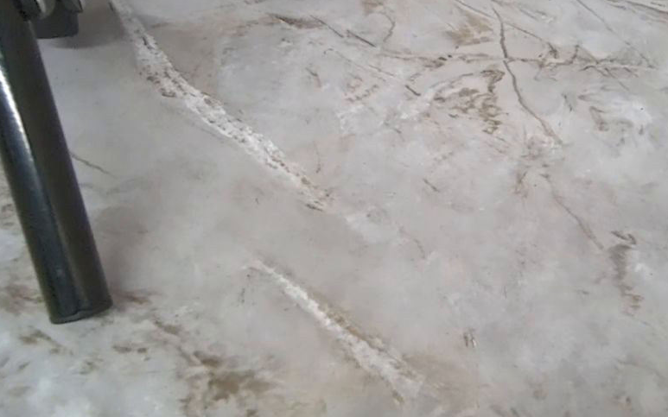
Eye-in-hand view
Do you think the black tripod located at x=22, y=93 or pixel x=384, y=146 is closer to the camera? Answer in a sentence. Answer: For the black tripod located at x=22, y=93 versus pixel x=384, y=146, closer to the camera is the black tripod located at x=22, y=93.
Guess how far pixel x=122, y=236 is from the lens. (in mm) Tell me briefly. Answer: Looking through the camera, pixel x=122, y=236 is about 215 millimeters away.
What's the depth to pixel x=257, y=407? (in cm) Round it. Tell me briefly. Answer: From the lens, pixel x=257, y=407 is about 17 centimeters away.
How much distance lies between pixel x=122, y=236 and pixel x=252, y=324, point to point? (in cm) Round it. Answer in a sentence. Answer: Pixel x=252, y=324 lies at a distance from pixel x=122, y=236 of about 6 centimeters.
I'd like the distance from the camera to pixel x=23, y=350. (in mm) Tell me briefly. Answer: The range from the camera to pixel x=23, y=350 is 189 millimeters.
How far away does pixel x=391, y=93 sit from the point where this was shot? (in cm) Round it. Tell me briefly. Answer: The camera sees pixel x=391, y=93 at a depth of 27 centimeters.
